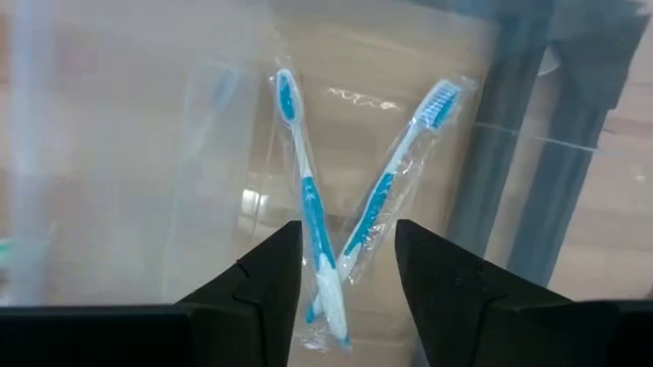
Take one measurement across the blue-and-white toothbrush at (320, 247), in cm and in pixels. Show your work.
True size: about 18.1 cm
Edges: (282, 70), (341, 345)
Size in the image = sqrt((341 - 282)^2 + (345 - 70)^2) = 281 px
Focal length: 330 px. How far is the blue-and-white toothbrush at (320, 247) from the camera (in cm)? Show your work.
Depth = focal length * true size / size in the image = 330 * 18.1 / 281 = 21.3 cm
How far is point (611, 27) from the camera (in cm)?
20.0
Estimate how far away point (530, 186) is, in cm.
22.9
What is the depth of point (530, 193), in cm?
23.0
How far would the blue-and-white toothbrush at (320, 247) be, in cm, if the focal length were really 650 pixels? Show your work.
Depth = focal length * true size / size in the image = 650 * 18.1 / 281 = 41.9 cm
